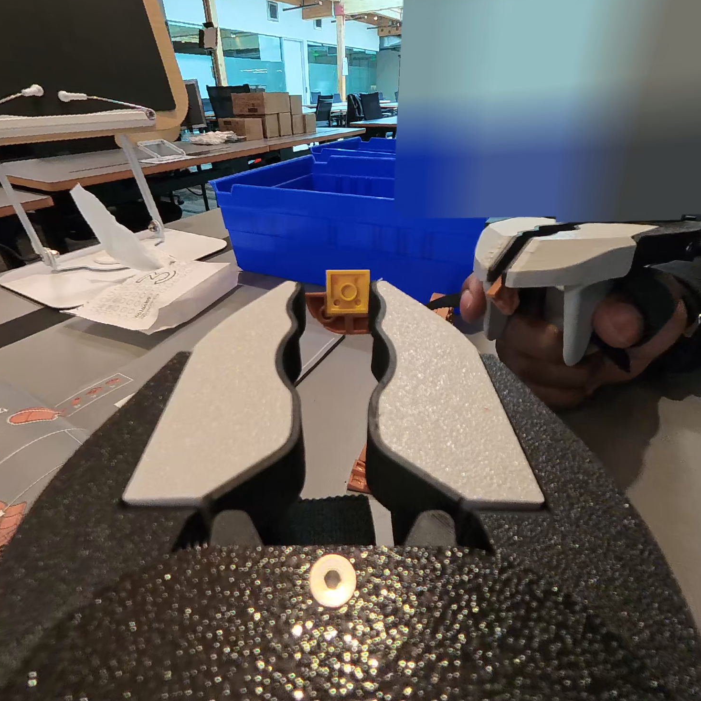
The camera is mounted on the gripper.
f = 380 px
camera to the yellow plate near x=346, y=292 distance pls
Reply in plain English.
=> Approximately 14.0cm.
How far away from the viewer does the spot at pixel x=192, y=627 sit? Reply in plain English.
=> Looks like 4.7cm.
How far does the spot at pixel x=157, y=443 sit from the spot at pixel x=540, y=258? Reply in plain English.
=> Approximately 13.7cm.
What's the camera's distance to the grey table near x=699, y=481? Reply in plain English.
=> About 21.4cm.
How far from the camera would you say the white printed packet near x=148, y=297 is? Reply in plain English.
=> Somewhere near 33.8cm.
